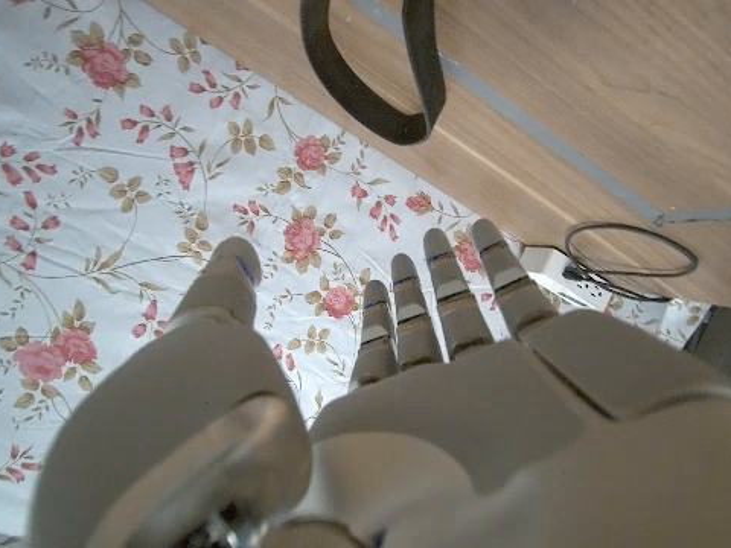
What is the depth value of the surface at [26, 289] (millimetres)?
477 millimetres
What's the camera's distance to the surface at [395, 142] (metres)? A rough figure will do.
0.38 metres
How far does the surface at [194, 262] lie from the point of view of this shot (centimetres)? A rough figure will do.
50 centimetres
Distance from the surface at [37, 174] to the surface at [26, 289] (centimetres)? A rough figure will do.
15 centimetres
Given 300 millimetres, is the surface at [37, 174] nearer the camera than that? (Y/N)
N
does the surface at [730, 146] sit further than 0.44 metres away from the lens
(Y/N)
N
